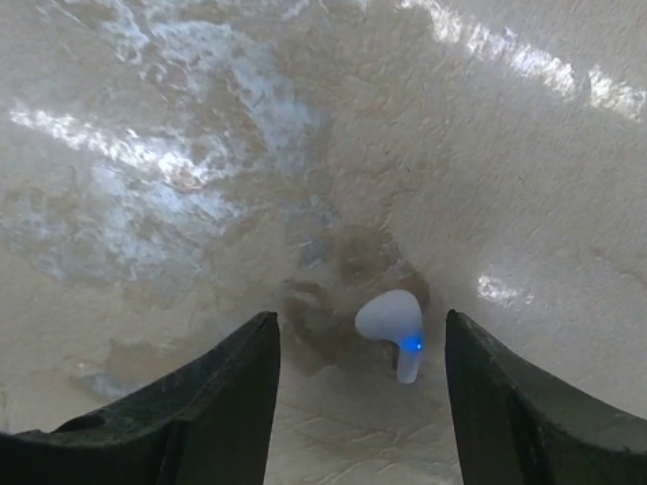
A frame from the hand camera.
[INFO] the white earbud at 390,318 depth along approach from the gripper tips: 0.6 centimeters.
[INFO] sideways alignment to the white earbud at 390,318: 0.8 centimeters right.
